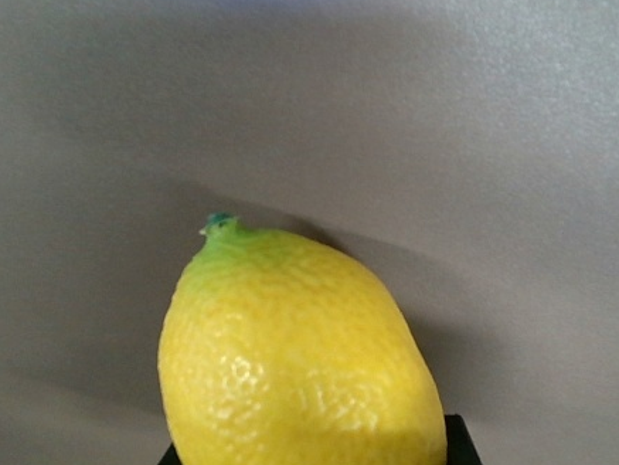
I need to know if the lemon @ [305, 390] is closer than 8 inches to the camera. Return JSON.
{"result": true}

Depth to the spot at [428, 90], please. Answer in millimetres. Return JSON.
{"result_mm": 135}

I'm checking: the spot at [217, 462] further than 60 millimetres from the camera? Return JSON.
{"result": true}

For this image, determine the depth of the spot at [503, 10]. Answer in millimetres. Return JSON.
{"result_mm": 127}

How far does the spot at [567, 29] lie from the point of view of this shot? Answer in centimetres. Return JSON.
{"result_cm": 12.6}

